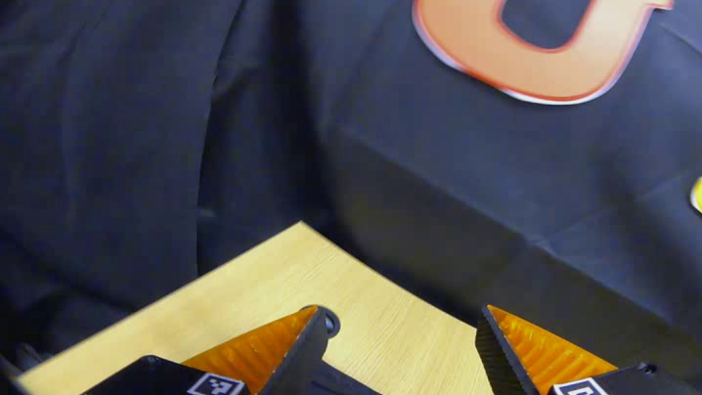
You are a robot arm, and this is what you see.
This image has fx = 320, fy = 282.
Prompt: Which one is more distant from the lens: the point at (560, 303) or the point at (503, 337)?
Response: point at (560, 303)

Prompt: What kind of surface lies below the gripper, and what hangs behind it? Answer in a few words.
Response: A light wooden tabletop, with dark fabric behind

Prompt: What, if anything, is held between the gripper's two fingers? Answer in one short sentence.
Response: The gripper isn't holding anything.

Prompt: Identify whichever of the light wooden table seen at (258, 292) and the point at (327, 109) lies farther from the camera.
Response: point at (327, 109)

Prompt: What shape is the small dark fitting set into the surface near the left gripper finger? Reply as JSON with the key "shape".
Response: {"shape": "round"}

